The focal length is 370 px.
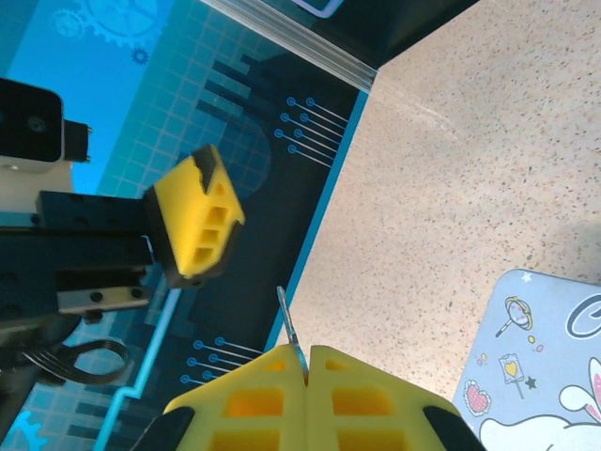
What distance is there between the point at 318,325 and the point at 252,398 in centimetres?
52.1

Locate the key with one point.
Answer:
(286, 320)

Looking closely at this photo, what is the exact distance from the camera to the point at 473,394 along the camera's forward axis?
0.21 meters

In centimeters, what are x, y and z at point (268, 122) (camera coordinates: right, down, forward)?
(-7.0, -22.2, 76.3)

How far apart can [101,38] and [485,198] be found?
691 mm

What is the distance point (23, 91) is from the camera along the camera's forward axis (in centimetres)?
19.0

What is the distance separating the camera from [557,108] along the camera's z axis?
0.32 meters

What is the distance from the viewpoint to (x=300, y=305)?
66.8 centimetres

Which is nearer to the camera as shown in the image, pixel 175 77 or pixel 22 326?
pixel 22 326

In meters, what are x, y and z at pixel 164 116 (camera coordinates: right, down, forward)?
(-0.262, -0.214, 0.699)

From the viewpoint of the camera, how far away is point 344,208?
0.66 m

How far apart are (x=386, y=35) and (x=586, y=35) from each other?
0.41 m

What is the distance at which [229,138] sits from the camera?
0.74m

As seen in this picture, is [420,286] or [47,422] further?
[47,422]

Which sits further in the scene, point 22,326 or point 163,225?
point 163,225

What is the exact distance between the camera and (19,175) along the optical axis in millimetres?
188

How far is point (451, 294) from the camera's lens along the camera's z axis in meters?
0.35

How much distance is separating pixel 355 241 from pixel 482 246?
0.24m
